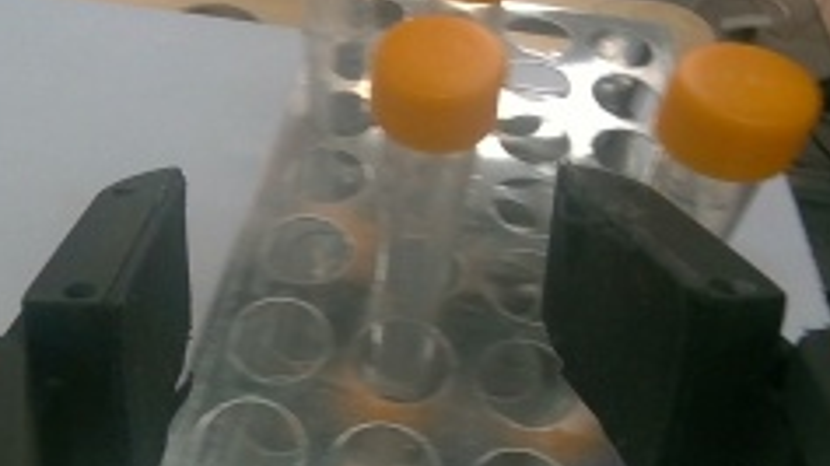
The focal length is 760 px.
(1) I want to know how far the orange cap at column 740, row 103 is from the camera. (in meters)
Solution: That's 0.107m.
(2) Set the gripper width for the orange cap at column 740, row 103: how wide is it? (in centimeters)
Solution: It measures about 2.0cm.
